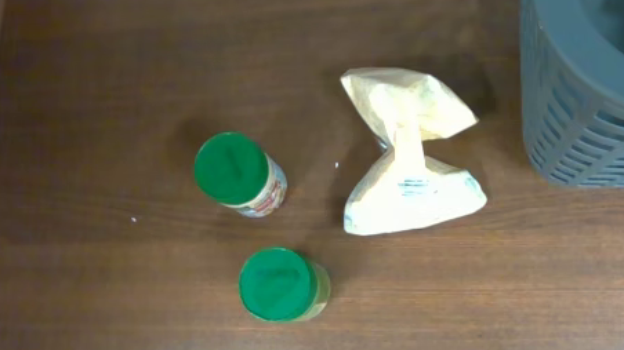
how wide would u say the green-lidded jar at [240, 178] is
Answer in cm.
6.3 cm

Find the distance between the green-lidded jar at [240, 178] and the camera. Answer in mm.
415 mm

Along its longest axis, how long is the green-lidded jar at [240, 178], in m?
0.093 m

